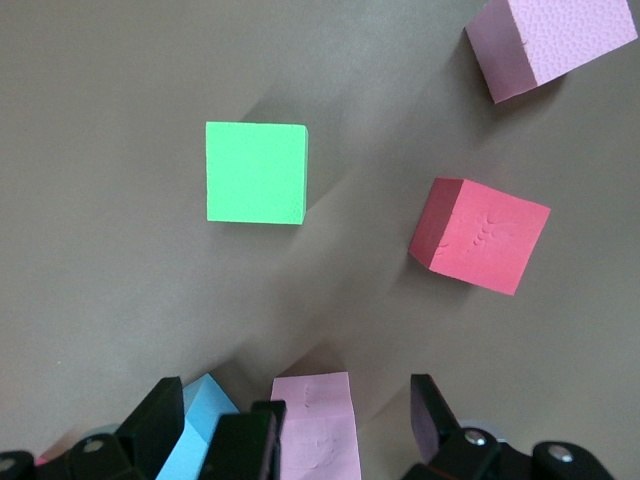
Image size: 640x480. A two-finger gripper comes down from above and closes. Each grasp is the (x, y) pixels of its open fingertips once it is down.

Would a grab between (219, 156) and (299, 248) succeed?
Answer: No

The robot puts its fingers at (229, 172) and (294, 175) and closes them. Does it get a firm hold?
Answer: No

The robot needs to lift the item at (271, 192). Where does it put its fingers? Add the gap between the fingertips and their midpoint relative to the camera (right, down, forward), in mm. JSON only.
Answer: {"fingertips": [[202, 172], [321, 175]], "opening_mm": 82, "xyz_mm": [-41, -46, 265]}

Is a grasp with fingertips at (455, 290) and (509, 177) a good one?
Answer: Yes

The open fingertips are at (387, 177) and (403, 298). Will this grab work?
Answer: No

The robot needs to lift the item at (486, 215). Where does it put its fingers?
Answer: [[465, 167], [472, 290]]

